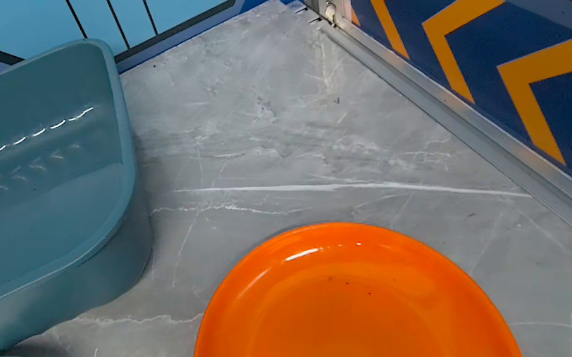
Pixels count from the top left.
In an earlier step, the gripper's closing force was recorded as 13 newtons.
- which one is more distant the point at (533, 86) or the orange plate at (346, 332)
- the point at (533, 86)
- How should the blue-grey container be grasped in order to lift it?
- It should be grasped firmly by its rim and kept level while it is lifted.
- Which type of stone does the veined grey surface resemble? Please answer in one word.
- Marble
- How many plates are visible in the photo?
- One plate
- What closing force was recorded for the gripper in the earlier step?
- 13 newtons
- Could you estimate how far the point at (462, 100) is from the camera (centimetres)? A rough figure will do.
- about 42cm
